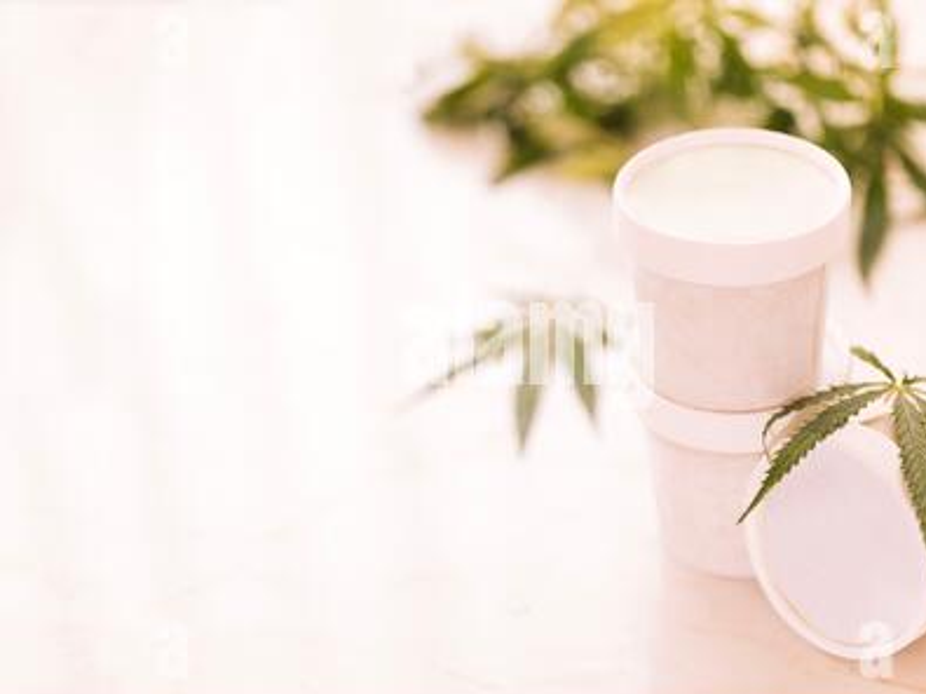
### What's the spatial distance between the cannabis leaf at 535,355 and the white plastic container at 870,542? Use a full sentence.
As the crow flies, the cannabis leaf at 535,355 to the white plastic container at 870,542 is 19.1 cm.

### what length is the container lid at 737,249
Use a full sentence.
The object referred to as the container lid at 737,249 is roughly 8.9 cm long.

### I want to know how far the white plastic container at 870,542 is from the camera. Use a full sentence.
The white plastic container at 870,542 lies at roughly 83.3 cm from the camera.

